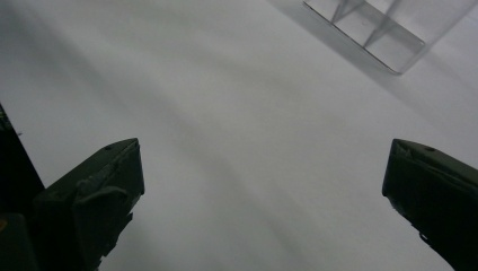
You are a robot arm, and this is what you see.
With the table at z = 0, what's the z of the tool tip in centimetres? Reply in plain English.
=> I'd estimate 7.8 cm.
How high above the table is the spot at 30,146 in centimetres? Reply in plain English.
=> Its height is 0.0 cm.
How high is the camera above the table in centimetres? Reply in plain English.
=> The camera is at 18.3 cm.
